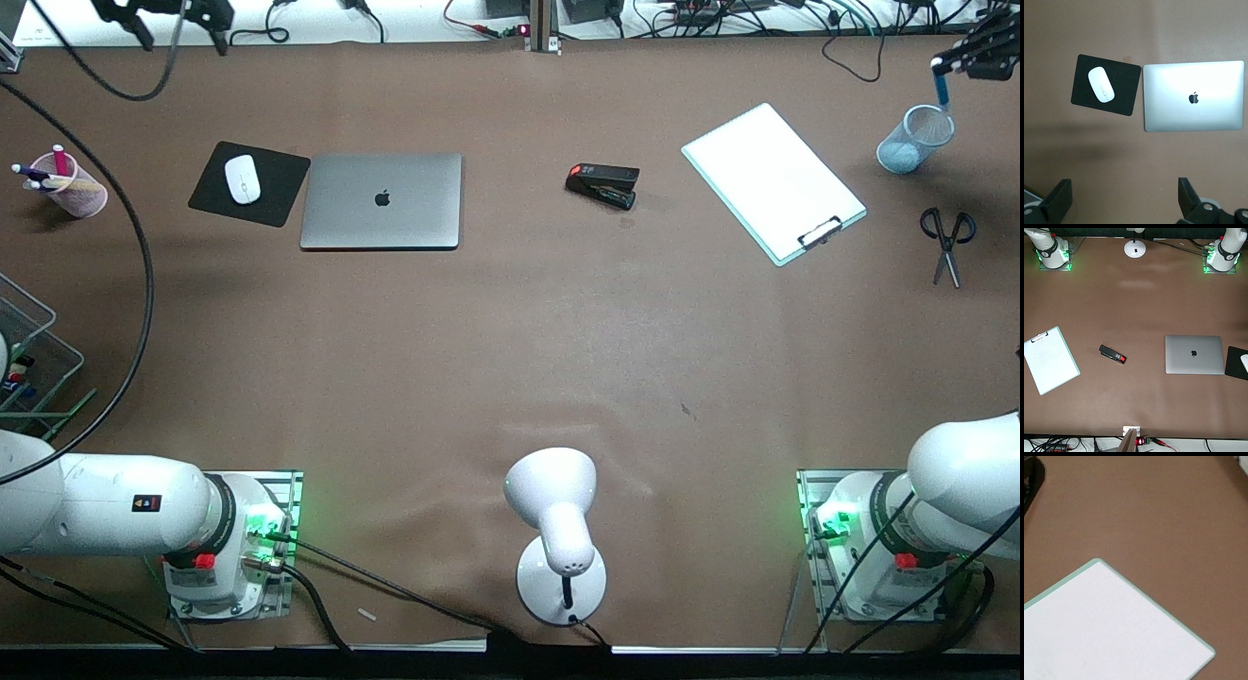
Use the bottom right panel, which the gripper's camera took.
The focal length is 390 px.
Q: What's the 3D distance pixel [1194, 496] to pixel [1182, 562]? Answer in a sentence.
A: The distance of pixel [1194, 496] from pixel [1182, 562] is about 15.5 centimetres.
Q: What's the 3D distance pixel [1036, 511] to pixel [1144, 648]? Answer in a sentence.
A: The distance of pixel [1036, 511] from pixel [1144, 648] is about 30.7 centimetres.
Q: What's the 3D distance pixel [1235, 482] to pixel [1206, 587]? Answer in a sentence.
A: The distance of pixel [1235, 482] from pixel [1206, 587] is about 25.1 centimetres.
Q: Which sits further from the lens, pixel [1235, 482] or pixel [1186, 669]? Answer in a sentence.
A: Of pixel [1186, 669] and pixel [1235, 482], the camera is farther from pixel [1235, 482].
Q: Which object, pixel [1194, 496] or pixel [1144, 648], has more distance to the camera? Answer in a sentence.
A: In terms of distance to the camera, between pixel [1194, 496] and pixel [1144, 648] the larger belongs to pixel [1194, 496].
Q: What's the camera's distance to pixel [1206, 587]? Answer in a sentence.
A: Pixel [1206, 587] is at a depth of 52.3 centimetres.
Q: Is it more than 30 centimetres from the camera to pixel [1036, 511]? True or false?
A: true
